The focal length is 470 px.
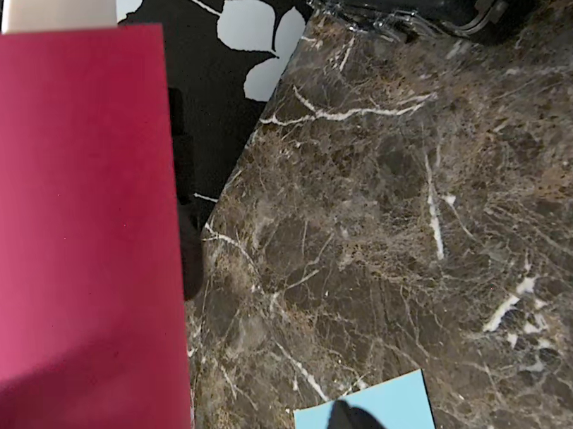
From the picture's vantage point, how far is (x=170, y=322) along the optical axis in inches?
4.14

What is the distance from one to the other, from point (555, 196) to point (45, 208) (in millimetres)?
319

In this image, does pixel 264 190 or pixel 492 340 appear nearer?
pixel 492 340

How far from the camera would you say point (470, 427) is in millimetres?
324

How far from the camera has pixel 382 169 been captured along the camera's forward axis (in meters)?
0.453

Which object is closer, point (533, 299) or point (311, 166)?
point (533, 299)

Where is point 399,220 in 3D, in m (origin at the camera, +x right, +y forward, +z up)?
(0.082, 0.418, -0.002)

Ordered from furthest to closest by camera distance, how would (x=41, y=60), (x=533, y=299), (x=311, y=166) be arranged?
(x=311, y=166)
(x=533, y=299)
(x=41, y=60)

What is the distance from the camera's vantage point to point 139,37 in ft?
0.261

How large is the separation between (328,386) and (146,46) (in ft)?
1.217

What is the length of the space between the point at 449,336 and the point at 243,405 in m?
0.220

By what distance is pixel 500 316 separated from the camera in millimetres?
333

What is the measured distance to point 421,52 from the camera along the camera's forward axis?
0.467m

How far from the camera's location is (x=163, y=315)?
10.3 cm

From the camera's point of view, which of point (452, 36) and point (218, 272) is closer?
point (452, 36)

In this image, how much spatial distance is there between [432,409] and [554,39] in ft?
0.788

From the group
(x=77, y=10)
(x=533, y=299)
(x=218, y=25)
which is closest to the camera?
(x=77, y=10)

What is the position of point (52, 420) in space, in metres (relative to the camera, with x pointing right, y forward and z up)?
(-0.047, 0.092, -0.040)

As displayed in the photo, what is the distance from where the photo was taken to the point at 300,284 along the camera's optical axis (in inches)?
19.02

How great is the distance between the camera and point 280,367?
466 mm

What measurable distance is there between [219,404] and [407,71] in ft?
1.176

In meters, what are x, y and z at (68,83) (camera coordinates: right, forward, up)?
(-0.037, 0.074, 0.021)

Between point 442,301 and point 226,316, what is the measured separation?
0.272 m
